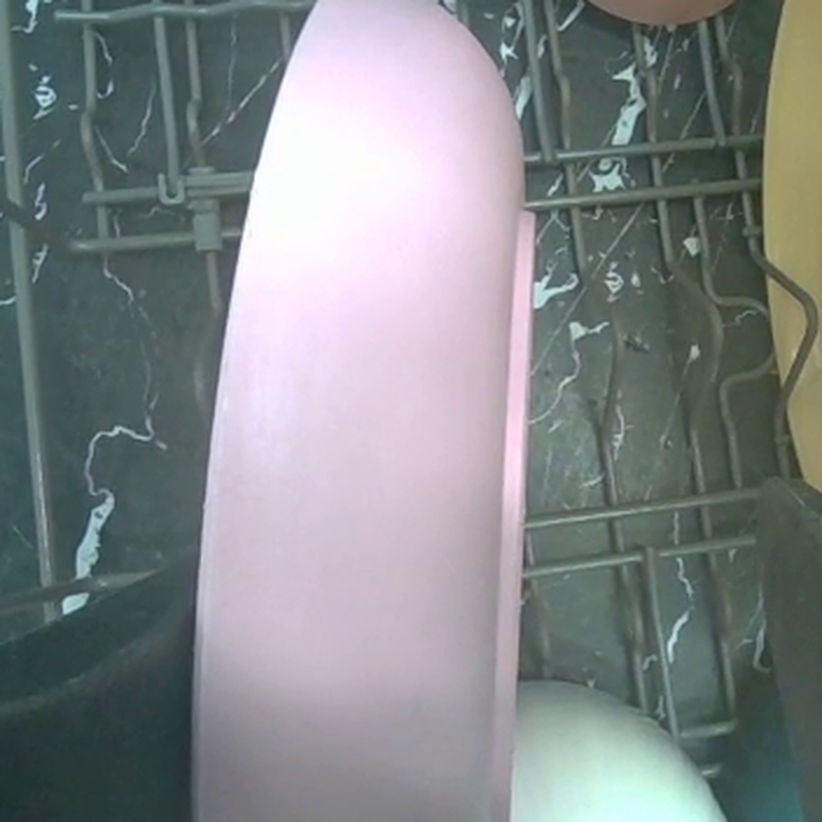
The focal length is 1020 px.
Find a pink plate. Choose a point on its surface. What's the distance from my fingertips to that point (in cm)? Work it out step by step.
Where the fingertips would meet: at (510, 490), depth ≈ 14.9 cm
Pink plate: at (360, 559), depth ≈ 9.3 cm
Ahead = object depth − fingertip depth = 9.3 − 14.9 = -5.6 cm
Right of the fingertips ≈ -1.1 cm
Down from the fingertips ≈ 0.0 cm
Total distance = √(ahead² + right² + down²) = √((-5.6)² + (-1.1)² + 0.0²) = 5.7 cm
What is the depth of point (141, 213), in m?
0.316
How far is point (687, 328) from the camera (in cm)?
33.7
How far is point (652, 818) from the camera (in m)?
0.263
